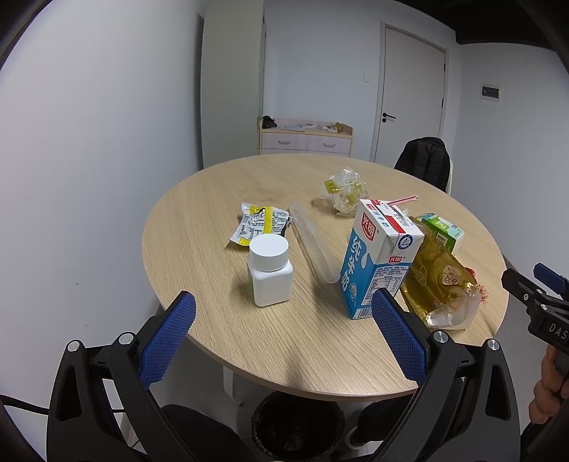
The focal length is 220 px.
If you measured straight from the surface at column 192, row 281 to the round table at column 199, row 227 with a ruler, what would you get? The actual distance between the surface at column 192, row 281 and the round table at column 199, row 227 is close to 125mm.
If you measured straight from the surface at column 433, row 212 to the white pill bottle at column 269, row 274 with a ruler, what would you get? The actual distance between the surface at column 433, row 212 and the white pill bottle at column 269, row 274 is close to 462mm.
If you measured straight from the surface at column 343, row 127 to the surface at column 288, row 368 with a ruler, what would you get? The actual distance between the surface at column 343, row 127 and the surface at column 288, row 368 is close to 2026mm.
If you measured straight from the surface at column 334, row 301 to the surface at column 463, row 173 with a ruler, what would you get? The actual distance between the surface at column 334, row 301 and the surface at column 463, row 173 is close to 2963mm.
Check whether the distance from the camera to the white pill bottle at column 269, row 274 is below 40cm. yes
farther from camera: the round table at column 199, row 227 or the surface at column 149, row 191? Comparing the round table at column 199, row 227 with the surface at column 149, row 191, the object at greater depth is the surface at column 149, row 191.
